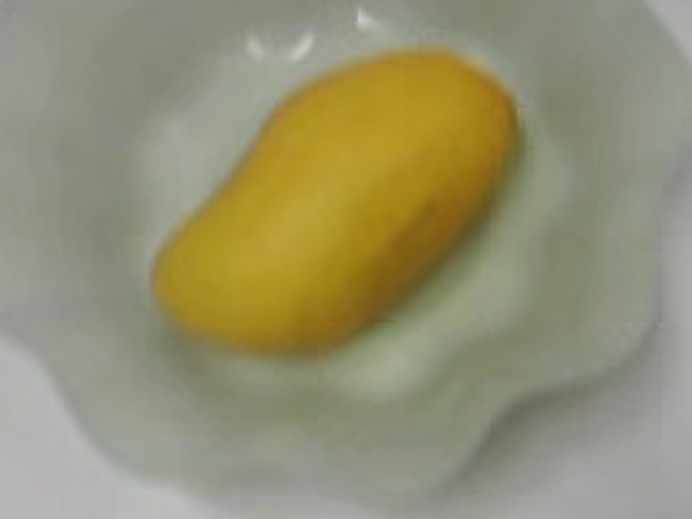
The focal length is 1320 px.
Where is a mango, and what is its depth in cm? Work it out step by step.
Position in the image: (367, 176)
Endpoints: (227, 346), (463, 62)
Apparent size = sqrt((463 - 227)^2 + (346 - 62)^2) = 369 px
Actual size ≈ 10.6 cm
Distance from the camera = focal length * actual size / apparent size = 1320 * 10.6 / 369 = 37.9 cm
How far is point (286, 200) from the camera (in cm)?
37.0
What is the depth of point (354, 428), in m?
0.38
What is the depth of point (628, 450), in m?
0.40
